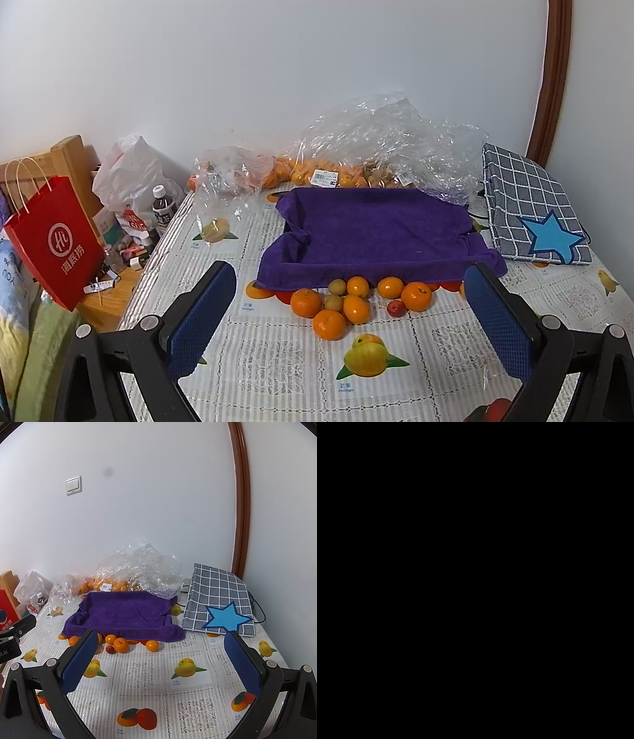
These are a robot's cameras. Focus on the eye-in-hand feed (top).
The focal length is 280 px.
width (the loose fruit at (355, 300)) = 3 centimetres
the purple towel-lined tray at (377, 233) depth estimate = 49 centimetres
